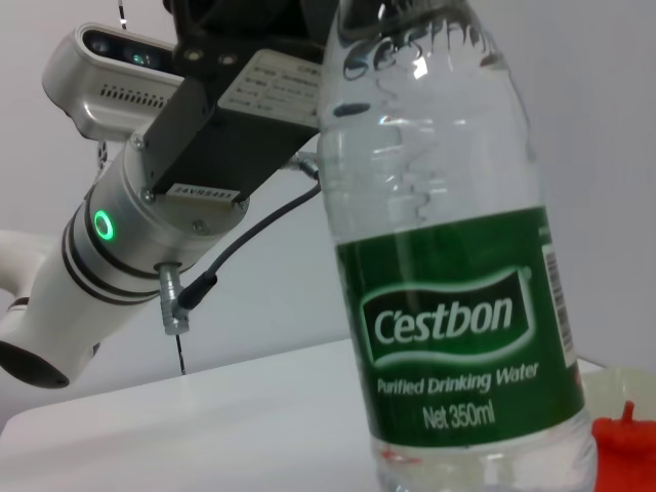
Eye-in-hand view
Query: What is the depth value of point (324, 346)? Answer in cm. Leave out the unit.
Result: 81.2
Query: Is the gap between the camera and point (203, 356) smaller than 180 cm?
Result: yes
Query: How far does point (615, 273) lie from the point of view of this shot? Answer in cm. Leave out the unit.
Result: 60.0
Query: Pick the farther one: point (46, 30) or point (604, 379).
Result: point (46, 30)
Query: Please tell me the depth of point (636, 133) as seen from the camera. Answer in cm. Leave out the unit.
Result: 54.7
